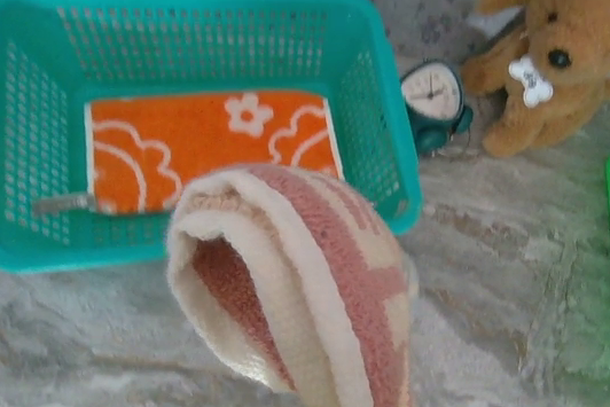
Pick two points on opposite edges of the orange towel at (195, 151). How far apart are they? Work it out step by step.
Physical size: about 24.3 cm
Endpoints: (89, 158), (335, 143)
Apparent size = sqrt((335 - 89)^2 + (158 - 143)^2) = 246 px
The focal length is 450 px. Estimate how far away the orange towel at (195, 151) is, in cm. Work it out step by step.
Distance = focal length * physical size / apparent size = 450 * 24.3 / 246 = 44.5 cm
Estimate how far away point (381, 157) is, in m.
0.45
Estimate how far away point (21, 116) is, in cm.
38.4
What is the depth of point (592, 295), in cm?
53.8
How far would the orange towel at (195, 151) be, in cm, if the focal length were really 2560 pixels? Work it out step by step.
Distance = focal length * physical size / apparent size = 2560 * 24.3 / 246 = 252.9 cm
